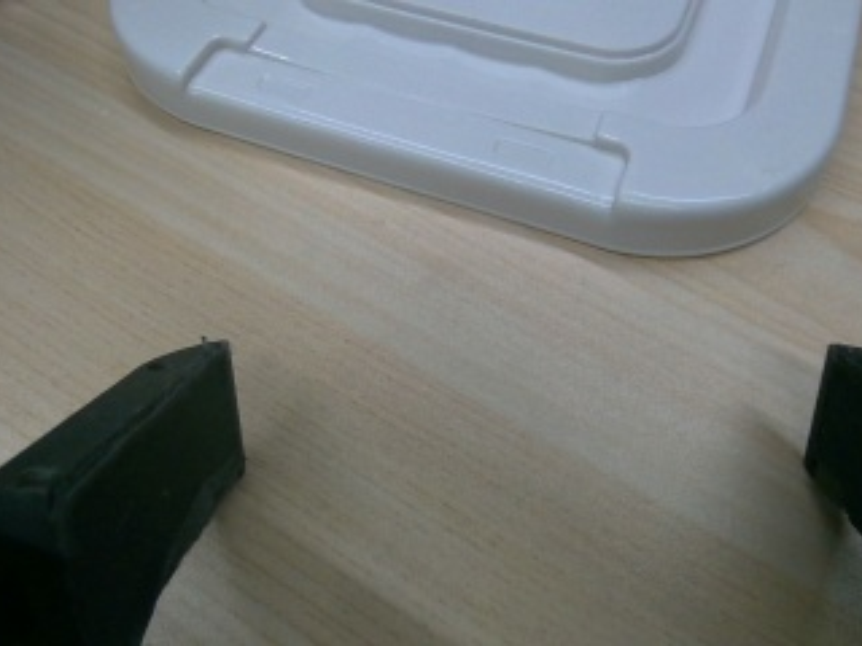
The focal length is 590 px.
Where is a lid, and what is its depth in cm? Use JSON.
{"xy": [507, 109], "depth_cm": 12.2}
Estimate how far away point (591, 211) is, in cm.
10.9
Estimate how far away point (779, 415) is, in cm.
10.0
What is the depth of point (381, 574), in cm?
8.9
